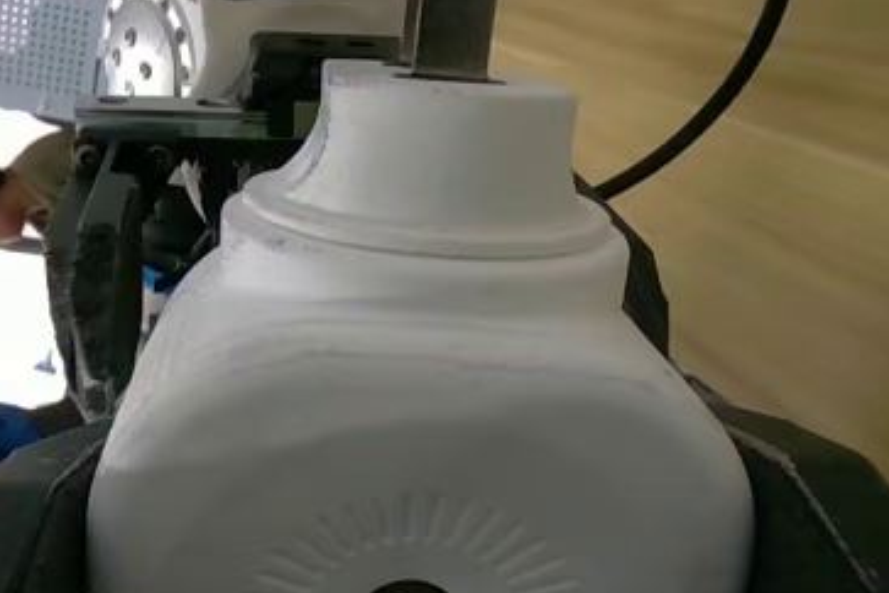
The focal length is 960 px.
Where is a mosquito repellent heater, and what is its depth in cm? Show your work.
Location: (410, 586)
Edge pixels: (104, 455), (747, 501)
Apparent size = sqrt((747 - 104)**2 + (501 - 455)**2) = 645 px
Actual size ~ 5.3 cm
Depth = focal length * actual size / apparent size = 960 * 5.3 / 645 = 7.9 cm
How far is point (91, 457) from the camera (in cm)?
8.7
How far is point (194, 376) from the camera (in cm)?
7.5
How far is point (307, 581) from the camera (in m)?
0.08
